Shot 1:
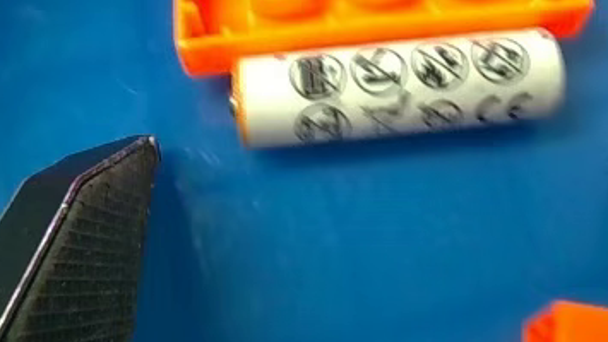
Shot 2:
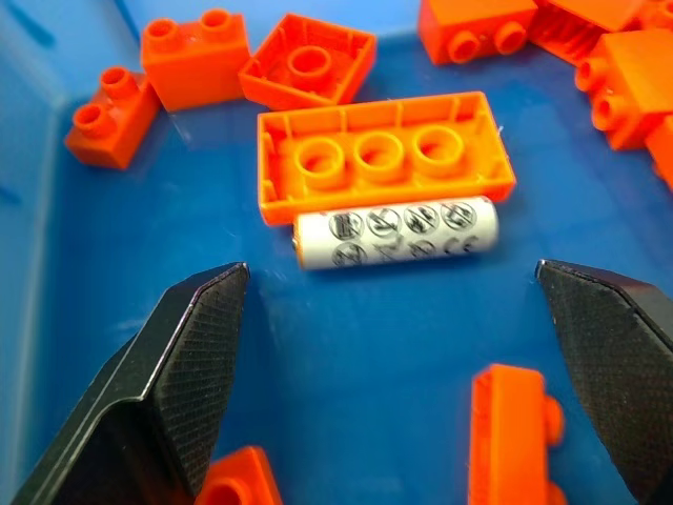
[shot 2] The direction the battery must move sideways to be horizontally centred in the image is left.
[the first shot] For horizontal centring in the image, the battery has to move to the left.
